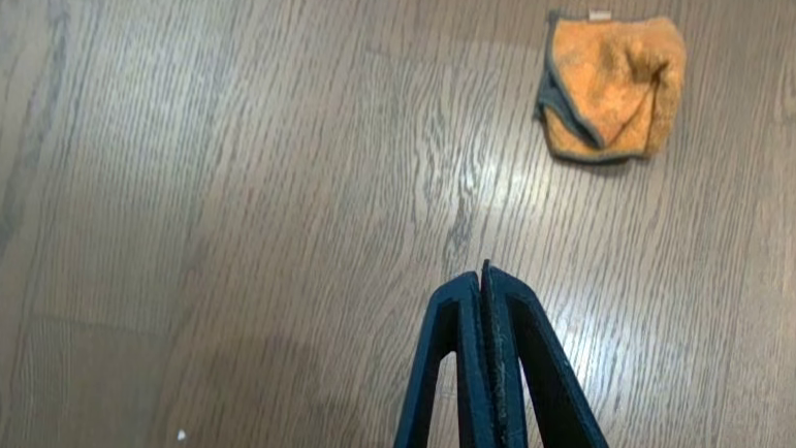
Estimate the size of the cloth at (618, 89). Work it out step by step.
True size ≈ 12.5 cm
Edges: (539, 88), (681, 90)
Size in pixels = √((681 - 539)² + (90 - 88)²) = 142 px
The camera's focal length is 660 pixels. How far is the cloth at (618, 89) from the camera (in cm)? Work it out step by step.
Distance from the camera = focal length · true size / size in pixels = 660 · 12.5 / 142 = 58.1 cm
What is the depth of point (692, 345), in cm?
59.7
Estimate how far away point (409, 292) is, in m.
0.603
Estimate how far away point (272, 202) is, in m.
0.610
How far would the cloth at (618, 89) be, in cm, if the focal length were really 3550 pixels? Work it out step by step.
Distance from the camera = focal length · true size / size in pixels = 3550 · 12.5 / 142 = 312.5 cm
